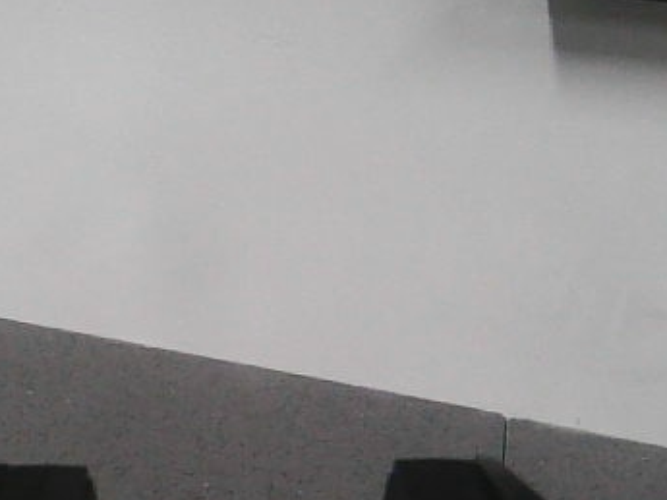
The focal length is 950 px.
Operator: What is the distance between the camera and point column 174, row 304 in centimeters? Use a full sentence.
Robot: Point column 174, row 304 lies at roughly 72.7 centimetres from the camera.
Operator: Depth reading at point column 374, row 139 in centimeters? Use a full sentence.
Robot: The picture puts point column 374, row 139 at a depth of 64.1 centimetres.
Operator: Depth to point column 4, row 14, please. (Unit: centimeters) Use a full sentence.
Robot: In this image, the depth of point column 4, row 14 is roughly 65.3 centimetres.
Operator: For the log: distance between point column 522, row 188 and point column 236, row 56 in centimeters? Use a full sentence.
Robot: Going straight from point column 522, row 188 to point column 236, row 56 covers 20.5 centimetres.
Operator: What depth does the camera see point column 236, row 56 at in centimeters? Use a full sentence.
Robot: From the look of it, point column 236, row 56 is 63.5 centimetres from the camera.
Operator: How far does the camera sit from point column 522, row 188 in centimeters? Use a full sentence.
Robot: Point column 522, row 188 lies at roughly 63.7 centimetres from the camera.
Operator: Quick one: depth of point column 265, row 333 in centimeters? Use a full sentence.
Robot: From the look of it, point column 265, row 333 is 72.3 centimetres from the camera.
